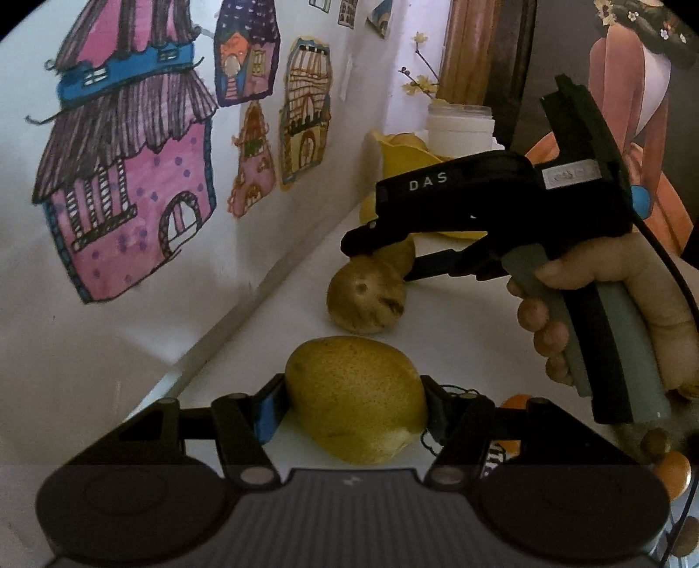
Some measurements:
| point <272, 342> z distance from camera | 19cm |
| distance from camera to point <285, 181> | 19cm |
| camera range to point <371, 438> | 11cm |
